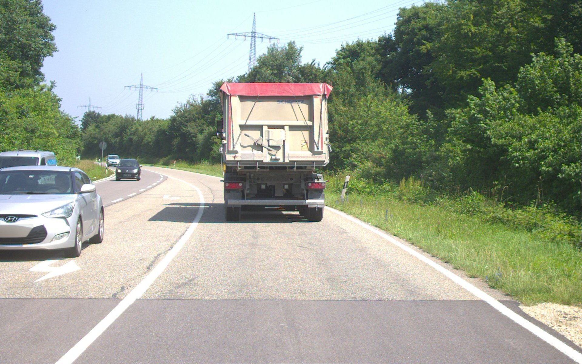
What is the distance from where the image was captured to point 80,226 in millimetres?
16349

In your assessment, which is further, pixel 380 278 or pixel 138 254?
pixel 138 254

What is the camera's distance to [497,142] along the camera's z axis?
32231 millimetres

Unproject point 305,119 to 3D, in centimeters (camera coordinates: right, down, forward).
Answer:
(37, -138, 2437)

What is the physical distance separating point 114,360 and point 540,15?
41510 millimetres

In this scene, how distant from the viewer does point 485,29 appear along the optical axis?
45548mm

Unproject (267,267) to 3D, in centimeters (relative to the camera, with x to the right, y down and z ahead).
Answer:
(-30, 125, 1469)

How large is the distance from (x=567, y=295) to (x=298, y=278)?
11.5 feet

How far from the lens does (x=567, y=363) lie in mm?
8010

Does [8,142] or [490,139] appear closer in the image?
[490,139]

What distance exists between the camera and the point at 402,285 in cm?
1287

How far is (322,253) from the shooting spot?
17.0 metres

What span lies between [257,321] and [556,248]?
29.4 feet

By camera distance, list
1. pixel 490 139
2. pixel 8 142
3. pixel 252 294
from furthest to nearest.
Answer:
pixel 8 142 > pixel 490 139 > pixel 252 294

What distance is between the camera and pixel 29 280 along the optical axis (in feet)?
42.8

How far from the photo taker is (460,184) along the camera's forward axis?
3842 cm

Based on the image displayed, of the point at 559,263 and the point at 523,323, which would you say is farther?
the point at 559,263

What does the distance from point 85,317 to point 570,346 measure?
15.0 feet

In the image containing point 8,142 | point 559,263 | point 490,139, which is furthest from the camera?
point 8,142

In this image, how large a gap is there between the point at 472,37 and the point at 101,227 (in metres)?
31.7

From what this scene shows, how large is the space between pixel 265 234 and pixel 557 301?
1013cm

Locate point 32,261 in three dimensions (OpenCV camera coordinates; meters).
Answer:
(-3.78, 1.23, 15.33)

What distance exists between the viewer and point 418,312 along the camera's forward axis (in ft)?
34.6
